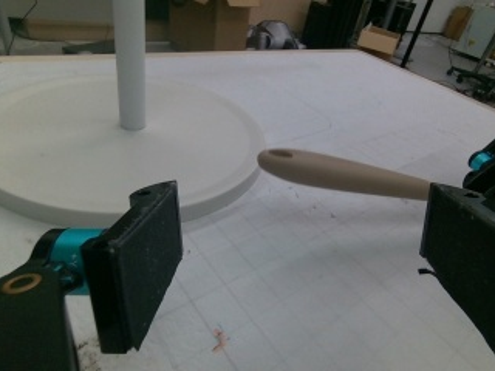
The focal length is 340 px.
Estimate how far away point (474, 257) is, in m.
0.08
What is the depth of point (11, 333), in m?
0.05
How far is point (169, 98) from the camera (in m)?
0.32
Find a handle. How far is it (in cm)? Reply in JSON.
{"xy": [307, 167], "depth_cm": 18.5}
